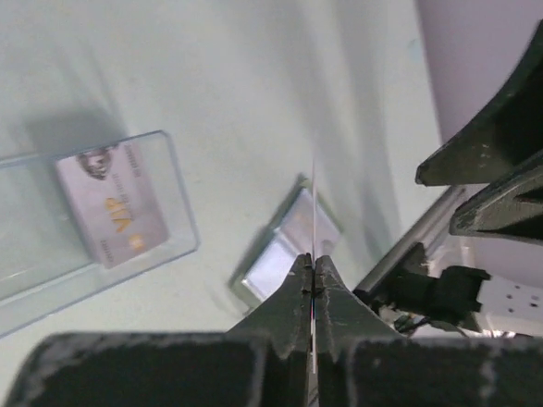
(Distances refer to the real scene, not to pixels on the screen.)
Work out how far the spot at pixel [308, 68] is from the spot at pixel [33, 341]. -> approx. 383mm
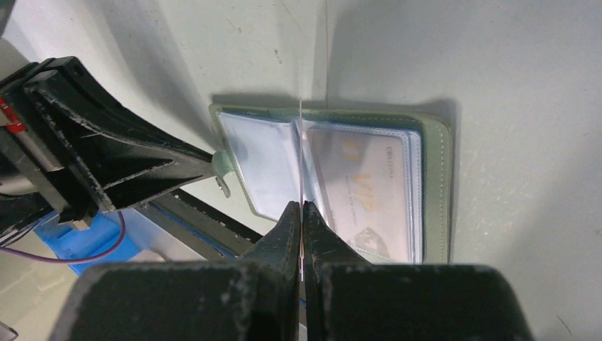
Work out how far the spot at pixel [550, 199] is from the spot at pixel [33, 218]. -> approx. 549mm
